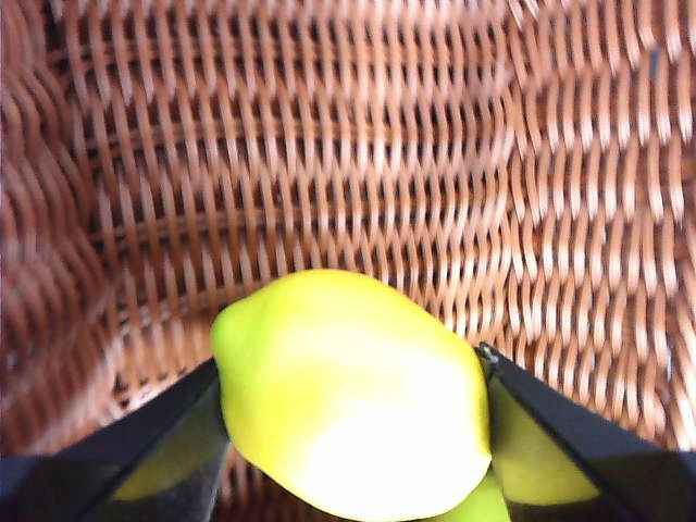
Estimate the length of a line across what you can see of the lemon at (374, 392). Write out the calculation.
Actual size ≈ 6.0 cm
Opposite edges: (224, 416), (483, 375)
Apparent size = √((483 − 224)² + (416 − 375)²) = 262 px
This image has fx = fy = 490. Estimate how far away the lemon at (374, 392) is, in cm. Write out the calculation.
Distance from the camera = focal length × actual size ÷ apparent size = 490 × 6.0 ÷ 262 = 11.2 cm
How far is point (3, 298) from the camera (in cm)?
10.0
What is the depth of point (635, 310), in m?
0.153
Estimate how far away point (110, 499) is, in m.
0.076
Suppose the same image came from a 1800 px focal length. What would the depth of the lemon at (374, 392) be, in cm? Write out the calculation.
Distance from the camera = focal length × actual size ÷ apparent size = 1800 × 6.0 ÷ 262 = 41.2 cm
